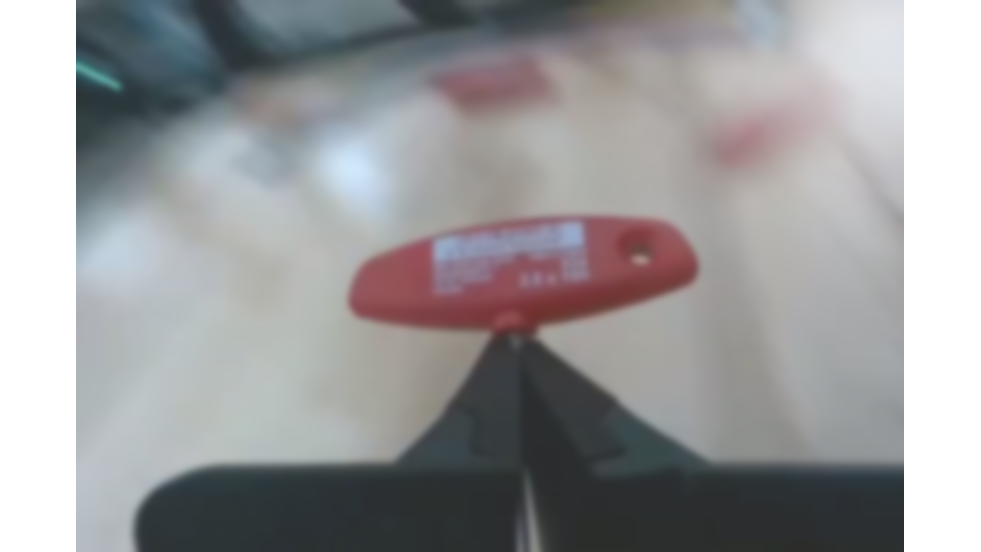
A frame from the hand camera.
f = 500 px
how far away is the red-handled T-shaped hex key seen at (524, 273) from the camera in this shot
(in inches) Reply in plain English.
The red-handled T-shaped hex key seen at (524, 273) is at a depth of 4.1 inches.
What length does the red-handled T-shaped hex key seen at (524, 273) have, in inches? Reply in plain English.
The longest measurement of the red-handled T-shaped hex key seen at (524, 273) is around 3.0 inches.
